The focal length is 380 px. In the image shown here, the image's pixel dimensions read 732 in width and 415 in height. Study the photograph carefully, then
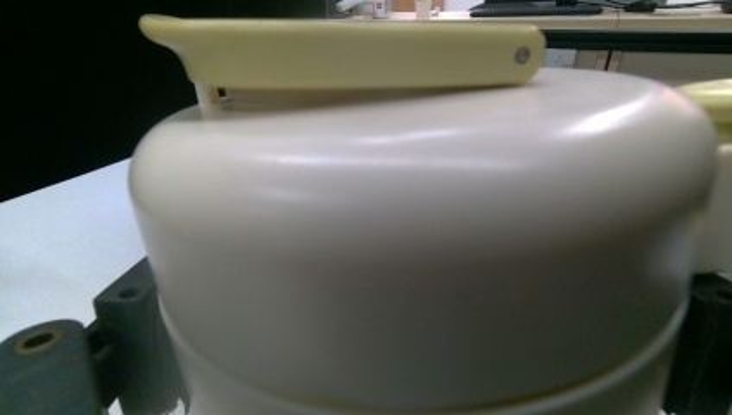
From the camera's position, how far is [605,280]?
0.050 meters

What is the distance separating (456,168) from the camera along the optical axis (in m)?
0.046

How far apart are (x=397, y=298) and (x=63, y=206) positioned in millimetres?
438

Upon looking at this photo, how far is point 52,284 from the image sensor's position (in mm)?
263

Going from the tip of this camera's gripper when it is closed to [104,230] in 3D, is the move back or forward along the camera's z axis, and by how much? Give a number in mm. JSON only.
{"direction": "forward", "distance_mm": 209}

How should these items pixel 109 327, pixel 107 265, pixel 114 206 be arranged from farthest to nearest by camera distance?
pixel 114 206 > pixel 107 265 > pixel 109 327

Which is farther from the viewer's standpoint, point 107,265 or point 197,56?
point 107,265

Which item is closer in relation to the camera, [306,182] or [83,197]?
[306,182]

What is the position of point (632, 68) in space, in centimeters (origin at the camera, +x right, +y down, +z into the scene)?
(81.7, -42.4, 113.8)

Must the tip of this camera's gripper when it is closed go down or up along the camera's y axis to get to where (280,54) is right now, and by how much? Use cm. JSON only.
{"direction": "up", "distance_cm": 2.9}

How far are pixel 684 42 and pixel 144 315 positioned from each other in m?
1.425

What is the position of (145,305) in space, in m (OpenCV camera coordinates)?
(-0.039, 0.017, 0.066)

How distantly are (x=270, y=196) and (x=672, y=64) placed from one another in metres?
1.438

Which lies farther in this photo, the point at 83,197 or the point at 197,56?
the point at 83,197

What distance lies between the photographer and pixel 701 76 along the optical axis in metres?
1.059

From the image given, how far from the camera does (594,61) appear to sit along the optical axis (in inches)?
46.65

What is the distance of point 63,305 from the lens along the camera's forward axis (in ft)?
0.801

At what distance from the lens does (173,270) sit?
2.21 inches

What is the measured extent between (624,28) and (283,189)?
1419mm

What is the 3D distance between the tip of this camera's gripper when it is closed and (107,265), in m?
0.265

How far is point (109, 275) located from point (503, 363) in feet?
0.983

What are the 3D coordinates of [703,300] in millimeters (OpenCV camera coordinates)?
(60, 16, 66)

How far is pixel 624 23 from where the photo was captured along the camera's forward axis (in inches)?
44.47

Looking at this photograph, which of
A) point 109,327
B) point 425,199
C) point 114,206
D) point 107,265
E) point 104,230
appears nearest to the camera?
point 425,199

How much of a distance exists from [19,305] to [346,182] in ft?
1.013

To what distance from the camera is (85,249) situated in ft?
0.980

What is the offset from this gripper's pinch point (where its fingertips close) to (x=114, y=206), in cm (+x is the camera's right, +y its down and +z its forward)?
(-25.1, -0.7, 24.7)
